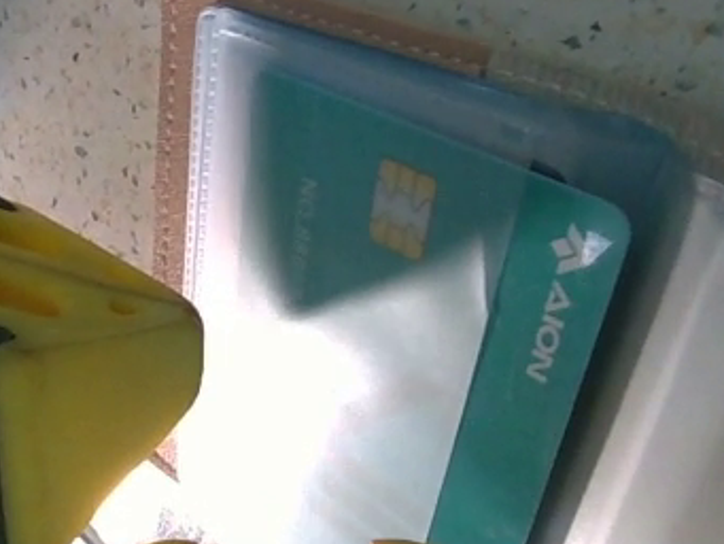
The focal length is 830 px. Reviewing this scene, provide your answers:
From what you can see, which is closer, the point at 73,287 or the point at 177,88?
the point at 73,287

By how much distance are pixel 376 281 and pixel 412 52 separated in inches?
1.17

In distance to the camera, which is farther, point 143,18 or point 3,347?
point 143,18

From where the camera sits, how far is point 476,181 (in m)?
0.096

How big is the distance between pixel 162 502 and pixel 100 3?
0.112 m

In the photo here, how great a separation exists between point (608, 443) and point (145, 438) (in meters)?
0.060

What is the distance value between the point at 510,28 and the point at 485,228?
0.98 inches

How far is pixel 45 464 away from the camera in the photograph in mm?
97

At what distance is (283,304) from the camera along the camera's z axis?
12.3cm

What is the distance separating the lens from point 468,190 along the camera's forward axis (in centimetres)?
9.6

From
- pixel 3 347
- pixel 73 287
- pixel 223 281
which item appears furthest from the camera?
pixel 223 281

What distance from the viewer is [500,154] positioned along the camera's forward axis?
9.3 centimetres

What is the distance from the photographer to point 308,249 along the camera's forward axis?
116mm

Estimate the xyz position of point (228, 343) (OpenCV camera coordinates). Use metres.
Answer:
(-0.022, 0.012, 0.136)

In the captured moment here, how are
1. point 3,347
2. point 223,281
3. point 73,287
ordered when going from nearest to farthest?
point 3,347, point 73,287, point 223,281

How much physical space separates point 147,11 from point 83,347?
0.073m

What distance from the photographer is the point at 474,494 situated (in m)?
0.109

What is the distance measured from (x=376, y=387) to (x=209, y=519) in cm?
6.0

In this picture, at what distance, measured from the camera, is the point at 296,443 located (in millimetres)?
130

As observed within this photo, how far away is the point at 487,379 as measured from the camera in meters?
0.102

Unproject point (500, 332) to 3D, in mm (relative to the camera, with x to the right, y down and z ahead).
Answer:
(16, 7, 99)

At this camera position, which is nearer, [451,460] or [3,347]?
[3,347]

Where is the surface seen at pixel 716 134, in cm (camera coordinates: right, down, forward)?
(3.6, -1.4, 9.0)
